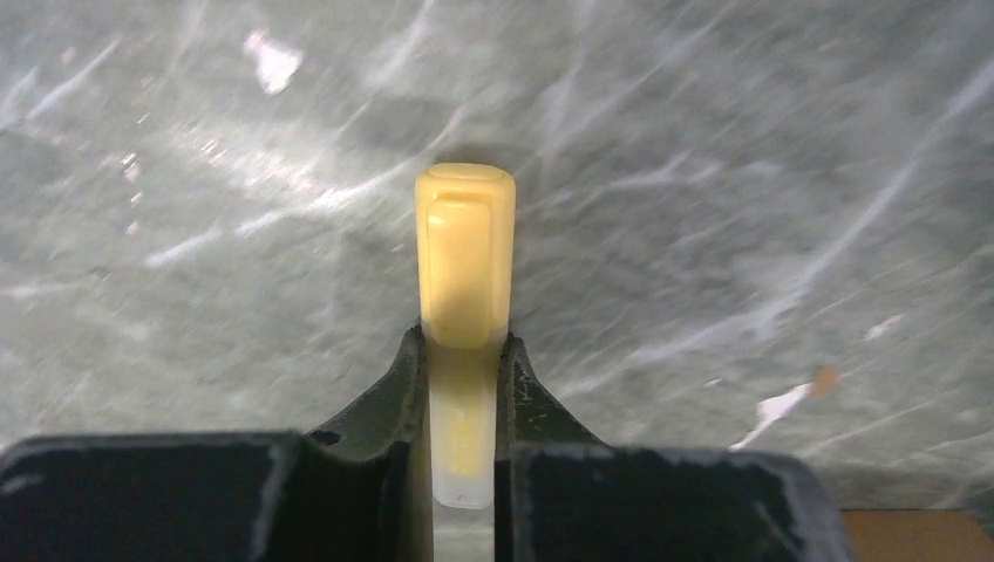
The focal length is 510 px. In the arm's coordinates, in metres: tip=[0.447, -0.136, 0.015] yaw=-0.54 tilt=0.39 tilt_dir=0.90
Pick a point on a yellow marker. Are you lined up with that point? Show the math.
Yellow marker: at (464, 192)
Where the gripper would land: (474, 337)
Error right in the image: about -0.002 m
Error up in the image: about 0.051 m
Image right, in the arm's axes = (cos(yaw), sin(yaw)) = (cos(-0.54), sin(-0.54)) = (0.858, -0.514)
Image up, in the arm's axes = (-sin(yaw), cos(yaw)) = (0.514, 0.858)
Move = error right * image right + error up * image up = -0.002 * (0.858, -0.514) + 0.051 * (0.514, 0.858) = (0.024, 0.045) m
Goal = tip + move = (0.447, -0.136) + (0.024, 0.045) = (0.471, -0.091) m
Distance to move = sqrt(0.024^2 + 0.045^2) = 0.051 m
Lined up (within 0.02 m)? 0.051 >= 0.02, so no
